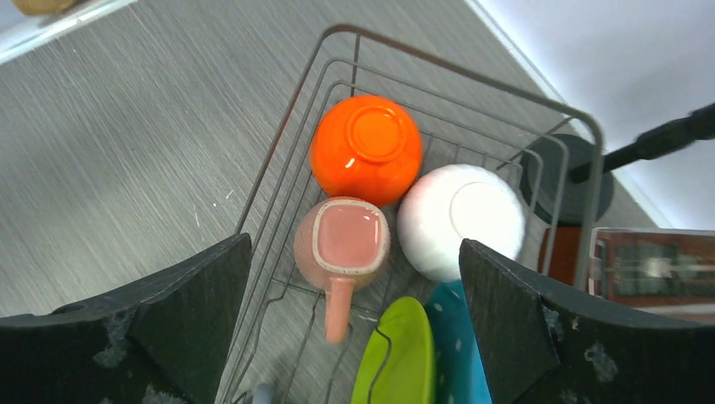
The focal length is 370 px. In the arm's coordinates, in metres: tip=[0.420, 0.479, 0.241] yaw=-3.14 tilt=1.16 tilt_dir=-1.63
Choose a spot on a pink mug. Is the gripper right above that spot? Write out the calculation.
Pink mug: pixel (341, 240)
Where the gripper would land: (335, 266)
Offset right in the picture ≈ 0.004 m
Offset up in the picture ≈ 0.018 m
Picture right, in the arm's axes = (cos(yaw), sin(yaw)) = (cos(-3.14), sin(-3.14)) = (-1.000, -0.002)
Picture up, in the arm's axes = (-sin(yaw), cos(yaw)) = (0.002, -1.000)
Move = offset right * picture right + offset up * picture up = 0.004 * (-1.000, -0.002) + 0.018 * (0.002, -1.000) = (-0.004, -0.018) m
Goal = tip + move = (0.420, 0.479) + (-0.004, -0.018) = (0.416, 0.461) m
Distance to move = sqrt((-0.004)^2 + (-0.018)^2) = 0.018 m
Lined up (within 0.02 m)? 0.018 < 0.02, so yes
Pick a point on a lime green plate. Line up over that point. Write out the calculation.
Lime green plate: pixel (400, 358)
Where the gripper would land: (335, 266)
Offset right in the picture ≈ 0.052 m
Offset up in the picture ≈ -0.061 m
Picture right, in the arm's axes = (cos(yaw), sin(yaw)) = (cos(-3.14), sin(-3.14)) = (-1.000, -0.002)
Picture up, in the arm's axes = (-sin(yaw), cos(yaw)) = (0.002, -1.000)
Move = offset right * picture right + offset up * picture up = 0.052 * (-1.000, -0.002) + (-0.061) * (0.002, -1.000) = (-0.052, 0.061) m
Goal = tip + move = (0.420, 0.479) + (-0.052, 0.061) = (0.368, 0.540) m
Distance to move = sqrt((-0.052)^2 + 0.061^2) = 0.080 m
Lined up before the move (within 0.02 m)? 0.080 >= 0.02, so no
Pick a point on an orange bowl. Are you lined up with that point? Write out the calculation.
Orange bowl: pixel (367, 146)
Where the gripper would land: (335, 266)
Offset right in the picture ≈ 0.027 m
Offset up in the picture ≈ 0.105 m
Picture right, in the arm's axes = (cos(yaw), sin(yaw)) = (cos(-3.14), sin(-3.14)) = (-1.000, -0.002)
Picture up, in the arm's axes = (-sin(yaw), cos(yaw)) = (0.002, -1.000)
Move = offset right * picture right + offset up * picture up = 0.027 * (-1.000, -0.002) + 0.105 * (0.002, -1.000) = (-0.027, -0.105) m
Goal = tip + move = (0.420, 0.479) + (-0.027, -0.105) = (0.393, 0.374) m
Distance to move = sqrt((-0.027)^2 + (-0.105)^2) = 0.108 m
Lined up (within 0.02 m)? 0.108 >= 0.02, so no
